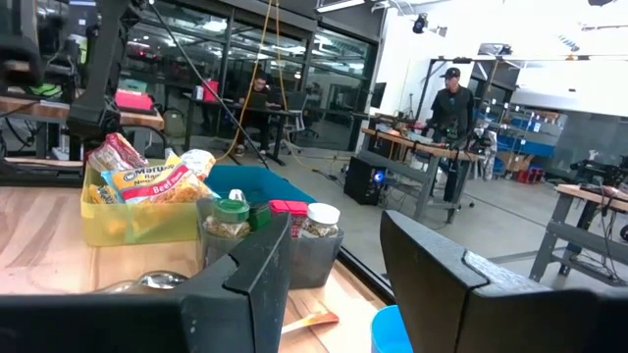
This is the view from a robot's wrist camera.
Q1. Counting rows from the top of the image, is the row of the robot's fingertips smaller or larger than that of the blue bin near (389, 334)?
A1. smaller

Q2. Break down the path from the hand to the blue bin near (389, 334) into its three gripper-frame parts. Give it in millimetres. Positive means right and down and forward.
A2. [+72, +230, +166]

